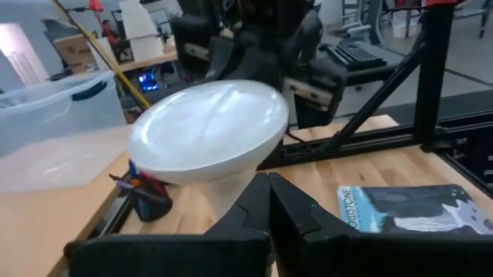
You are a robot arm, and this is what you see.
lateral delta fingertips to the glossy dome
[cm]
4.1 cm to the left.
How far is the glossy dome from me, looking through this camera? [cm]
About 15.1 cm.
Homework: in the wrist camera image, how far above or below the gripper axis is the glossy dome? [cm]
1.2 cm up.
